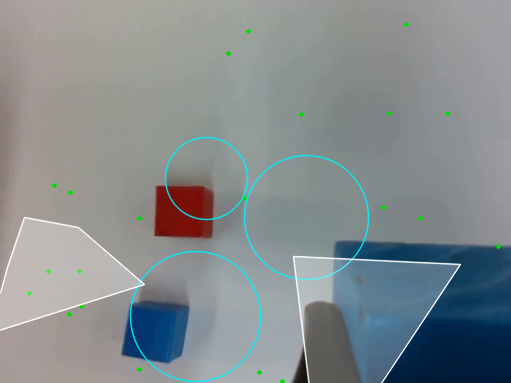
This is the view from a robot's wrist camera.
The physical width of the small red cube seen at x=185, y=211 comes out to 1.4 inches.
